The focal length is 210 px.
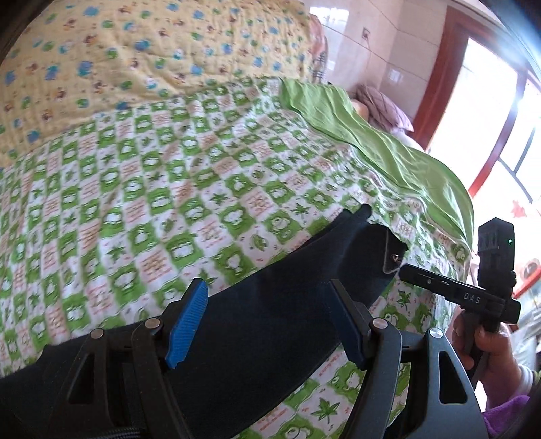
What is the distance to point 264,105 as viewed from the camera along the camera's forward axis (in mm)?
480

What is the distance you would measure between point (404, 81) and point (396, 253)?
75.38 inches

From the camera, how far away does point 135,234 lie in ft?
0.76

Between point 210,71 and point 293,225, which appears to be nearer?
point 293,225

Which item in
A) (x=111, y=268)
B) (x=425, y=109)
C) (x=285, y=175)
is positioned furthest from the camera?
(x=425, y=109)

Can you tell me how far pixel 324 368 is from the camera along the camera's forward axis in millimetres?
171

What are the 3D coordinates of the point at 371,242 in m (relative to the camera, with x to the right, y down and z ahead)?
(0.131, 0.021, 0.235)

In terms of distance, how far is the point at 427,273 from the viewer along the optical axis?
0.666 feet

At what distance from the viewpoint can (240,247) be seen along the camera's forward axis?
25.2cm

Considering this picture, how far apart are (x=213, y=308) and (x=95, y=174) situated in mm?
304

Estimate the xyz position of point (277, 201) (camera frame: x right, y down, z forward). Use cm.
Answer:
(1.7, -3.6, 30.6)

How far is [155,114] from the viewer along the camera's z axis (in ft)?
1.15

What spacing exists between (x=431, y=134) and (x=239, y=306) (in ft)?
6.51

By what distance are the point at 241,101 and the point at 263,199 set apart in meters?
0.31

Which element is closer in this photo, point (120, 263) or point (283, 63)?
point (120, 263)

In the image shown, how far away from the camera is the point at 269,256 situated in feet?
0.82

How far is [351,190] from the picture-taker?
345mm

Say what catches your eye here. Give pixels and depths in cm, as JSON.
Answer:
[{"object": "green checked blanket", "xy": [152, 203], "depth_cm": 26.9}, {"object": "dark pants", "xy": [271, 314], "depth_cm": 19.4}]
